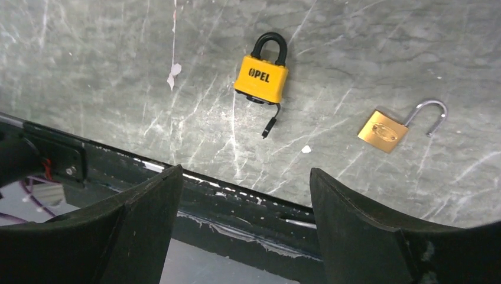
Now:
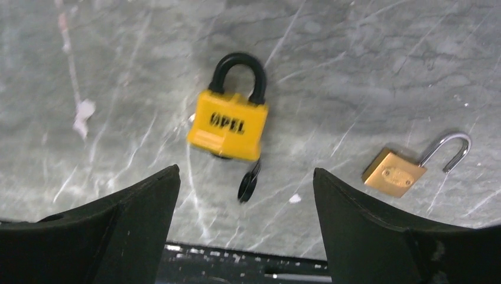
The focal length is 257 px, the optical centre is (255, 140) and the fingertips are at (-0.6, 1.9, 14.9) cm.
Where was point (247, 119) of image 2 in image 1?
[271, 73]
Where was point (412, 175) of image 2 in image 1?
[396, 131]
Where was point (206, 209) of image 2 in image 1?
[240, 152]
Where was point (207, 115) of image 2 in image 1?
[247, 68]
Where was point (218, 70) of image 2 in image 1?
[257, 43]
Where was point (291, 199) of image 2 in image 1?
[303, 149]
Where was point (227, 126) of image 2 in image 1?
[258, 77]
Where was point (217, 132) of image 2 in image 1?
[251, 81]
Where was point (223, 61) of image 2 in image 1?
[261, 37]
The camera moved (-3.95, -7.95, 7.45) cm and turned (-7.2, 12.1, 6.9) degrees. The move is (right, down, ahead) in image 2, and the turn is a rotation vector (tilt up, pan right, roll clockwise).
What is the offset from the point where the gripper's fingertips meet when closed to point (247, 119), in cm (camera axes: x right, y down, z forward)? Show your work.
In image 1: (271, 73)
Lens distortion: small
With the camera's turn undone = (271, 73) rotated by (7.2, -12.1, -6.9) degrees = (205, 38)
Parallax in y = 38 − 119 = -81 px
Pixels from centre = 38 − 140 = -102 px
Depth = (focal length × move down − pixels from centre × move ahead) ÷ parallax = (257 × (-7.95) − (-102) × 7.45) ÷ (-81) = (-2043.15 − (-759.9)) ÷ (-81) = -1283.25 ÷ (-81) = 15.8 cm
Right of the camera = (x − centre x) × depth ÷ focal length = (247 − 255) × 15.8 ÷ 257 = -0.5 cm
Down from the camera = (y − centre y) × depth ÷ focal length = (119 − 140) × 15.8 ÷ 257 = -1.3 cm
From the fingertips = (right, down, depth) − fingertips = (-0.5, -1.3, 15.8) − (-0.6, 1.9, 14.9) = (0.1, -3.2, 0.9) cm
Would closing now pinch that exact spot? no
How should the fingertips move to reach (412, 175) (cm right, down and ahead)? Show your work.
In image 1: (396, 131)
Lens distortion: small
With the camera's turn undone = (396, 131) rotated by (7.2, -12.1, -6.9) degrees = (330, 88)
Parallax in y = 88 − 175 = -87 px
Pixels from centre = 88 − 140 = -52 px
Depth = (focal length × move down − pixels from centre × move ahead) ÷ parallax = (257 × (-7.95) − (-52) × 7.45) ÷ (-87) = (-2043.15 − (-387.4)) ÷ (-87) = -1655.75 ÷ (-87) = 19.0 cm
Right of the camera ≈ 11.8 cm
Down from the camera ≈ 2.6 cm
From the fingertips = (right, down, depth) − fingertips = (11.8, 2.6, 19.0) − (-0.6, 1.9, 14.9) = (12.4, 0.7, 4.1) cm
Would closing now pinch that exact spot? no
